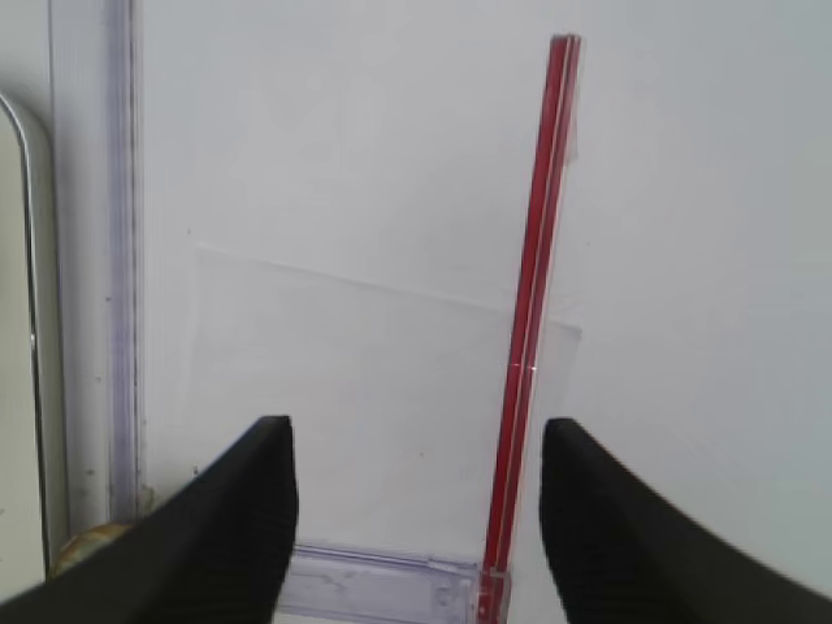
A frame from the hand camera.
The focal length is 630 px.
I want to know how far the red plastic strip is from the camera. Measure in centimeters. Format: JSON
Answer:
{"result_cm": 22.7}
